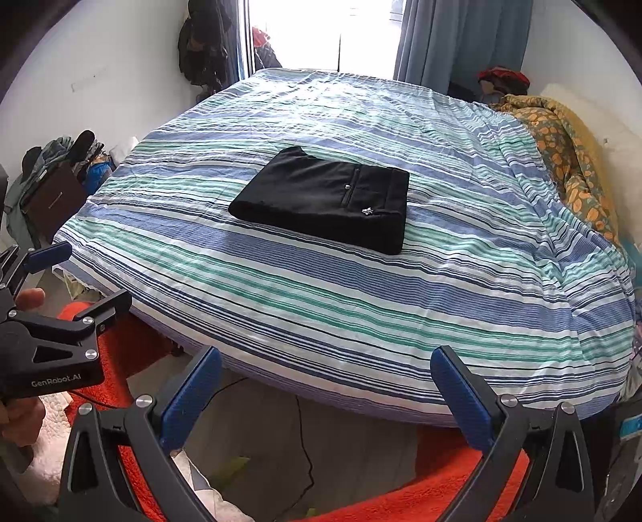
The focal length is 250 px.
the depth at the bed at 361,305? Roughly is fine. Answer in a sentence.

It's about 13 inches away.

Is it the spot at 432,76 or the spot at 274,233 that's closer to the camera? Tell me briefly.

The spot at 274,233, by the look of it.

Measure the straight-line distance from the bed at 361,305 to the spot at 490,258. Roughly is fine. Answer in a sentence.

My estimate is 11 inches.

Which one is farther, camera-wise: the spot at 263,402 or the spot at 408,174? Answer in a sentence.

The spot at 263,402 lies farther out.

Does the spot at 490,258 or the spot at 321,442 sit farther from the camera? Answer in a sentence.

The spot at 321,442, it's more distant.

